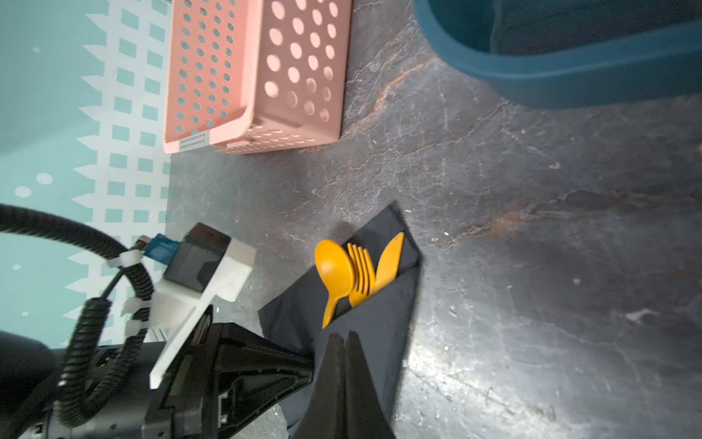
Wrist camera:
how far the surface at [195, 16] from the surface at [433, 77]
297 mm
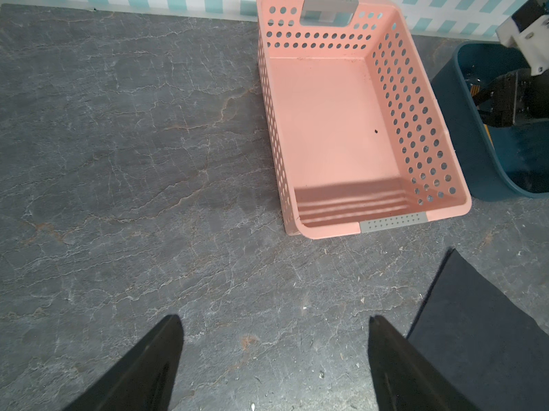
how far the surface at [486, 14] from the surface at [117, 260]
781 mm
